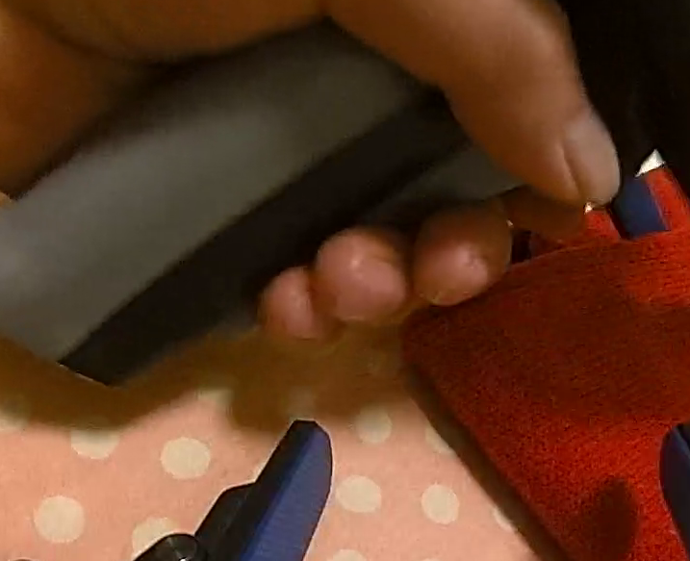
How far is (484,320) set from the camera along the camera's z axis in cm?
14.5

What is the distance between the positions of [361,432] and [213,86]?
8.2 centimetres

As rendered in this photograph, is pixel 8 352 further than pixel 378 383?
No

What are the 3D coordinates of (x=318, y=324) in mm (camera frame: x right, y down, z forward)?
(-5, 7, 100)

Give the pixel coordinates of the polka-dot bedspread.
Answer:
(8, 527)

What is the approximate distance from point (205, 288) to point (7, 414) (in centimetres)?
5.2

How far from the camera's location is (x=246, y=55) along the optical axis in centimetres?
8.0

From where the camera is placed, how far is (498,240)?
0.097m

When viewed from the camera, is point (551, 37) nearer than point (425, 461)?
Yes

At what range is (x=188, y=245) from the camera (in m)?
0.087

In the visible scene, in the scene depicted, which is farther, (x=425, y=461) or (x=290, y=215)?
(x=425, y=461)

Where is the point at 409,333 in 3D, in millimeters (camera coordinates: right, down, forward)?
(16, 13, 146)

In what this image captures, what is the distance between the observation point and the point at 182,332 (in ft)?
0.319

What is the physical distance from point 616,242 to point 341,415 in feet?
0.337

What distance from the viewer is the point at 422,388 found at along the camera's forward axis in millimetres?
144

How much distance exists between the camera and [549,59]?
6.5 cm

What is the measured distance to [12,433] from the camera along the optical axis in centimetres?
9.9

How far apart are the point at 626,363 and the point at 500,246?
7.9cm
